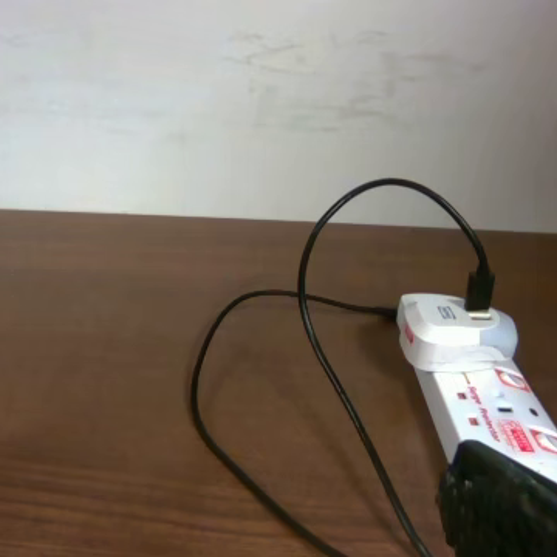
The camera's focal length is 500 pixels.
Operator: What left-right shift would put the TCP in line with the white adapter at (x=458, y=347)?
Robot: 16.1 cm to the right
Operator: Would the white adapter at (x=458, y=347) remain out ahead of the end effector after it moves 10 cm forward? True or false?
Robot: true
